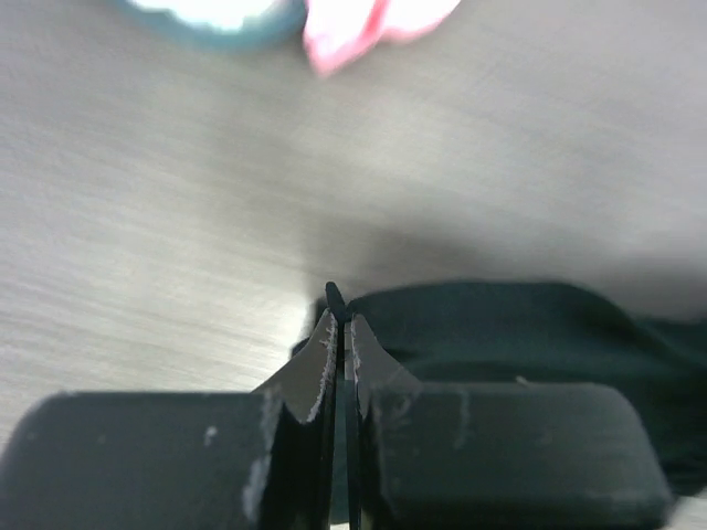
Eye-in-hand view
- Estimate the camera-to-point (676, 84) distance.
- about 35.3 centimeters
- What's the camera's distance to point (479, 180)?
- about 34.8 centimeters
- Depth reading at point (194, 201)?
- about 33.0 centimeters
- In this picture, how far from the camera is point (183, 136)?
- about 32.2 centimeters
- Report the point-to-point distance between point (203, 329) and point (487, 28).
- about 32.4 centimeters
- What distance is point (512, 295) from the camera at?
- about 34.5 centimeters
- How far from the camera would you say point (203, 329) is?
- about 34.5 centimeters
